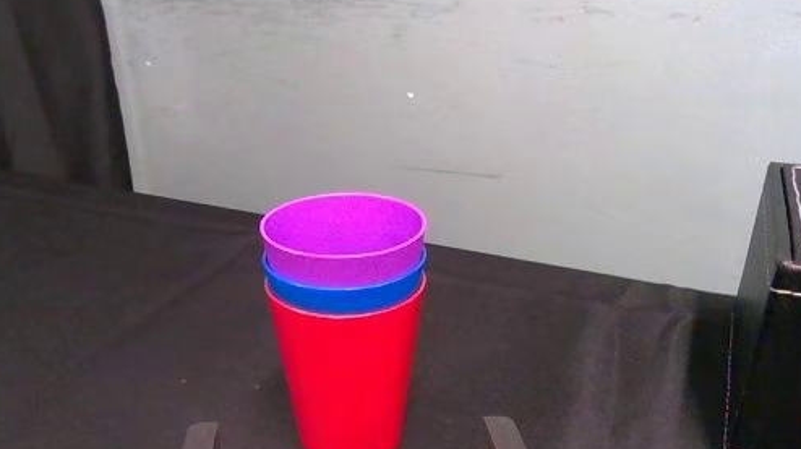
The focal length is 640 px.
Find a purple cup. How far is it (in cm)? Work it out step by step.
Position in the image: (341, 239)
Opposite edges: (265, 239), (422, 239)
Size in pixels = 422 - 265 = 157 px
True size: about 6.1 cm
Depth = focal length * true size / size in pixels = 640 * 6.1 / 157 = 24.9 cm
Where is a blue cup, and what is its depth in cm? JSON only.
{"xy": [370, 299], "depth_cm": 22.5}
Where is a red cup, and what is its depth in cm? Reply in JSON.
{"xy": [347, 363], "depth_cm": 23.5}
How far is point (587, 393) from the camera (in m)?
0.307
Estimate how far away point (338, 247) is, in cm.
27.4
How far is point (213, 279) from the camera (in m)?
0.436
